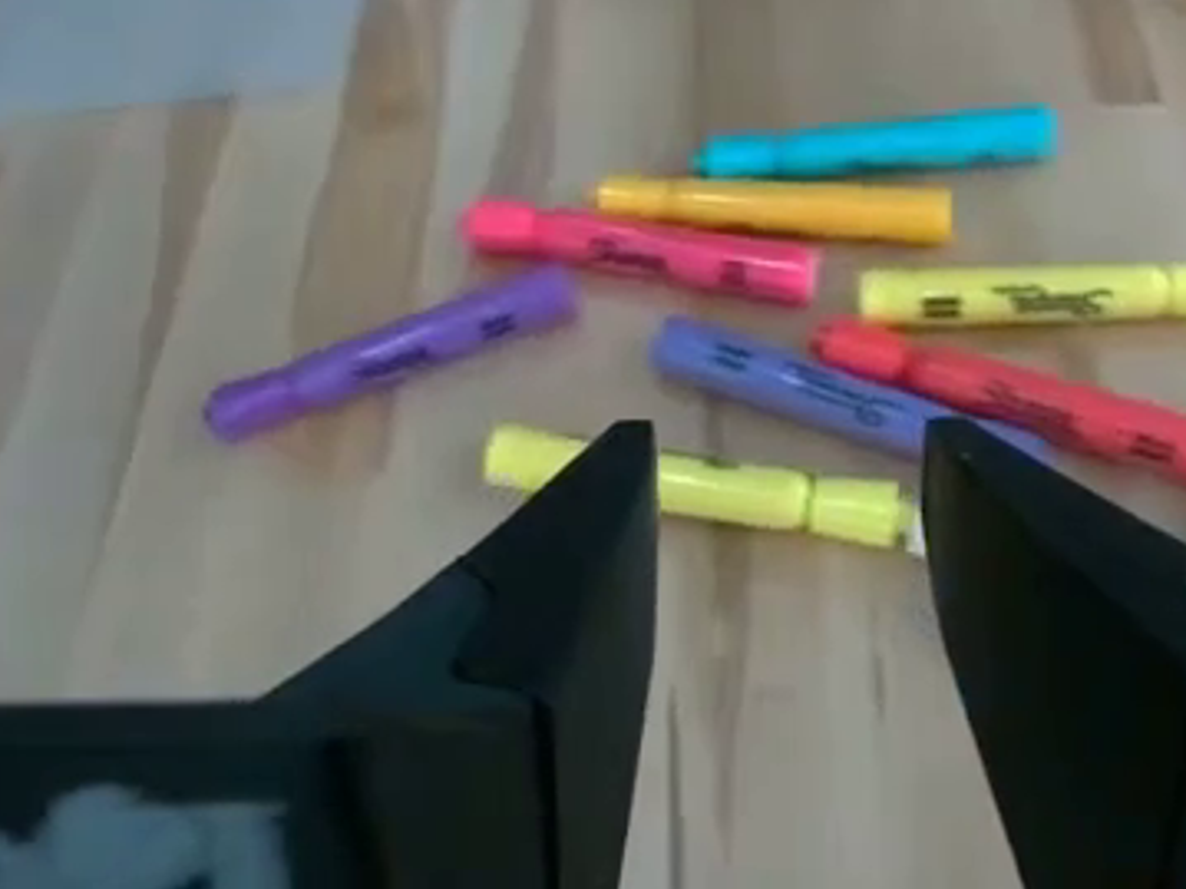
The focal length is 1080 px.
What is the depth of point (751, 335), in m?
0.344
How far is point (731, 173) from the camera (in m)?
0.367
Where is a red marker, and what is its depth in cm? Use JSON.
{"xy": [1098, 421], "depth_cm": 30.2}
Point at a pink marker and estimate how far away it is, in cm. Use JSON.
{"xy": [761, 269], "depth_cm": 34.1}
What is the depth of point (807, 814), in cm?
26.9
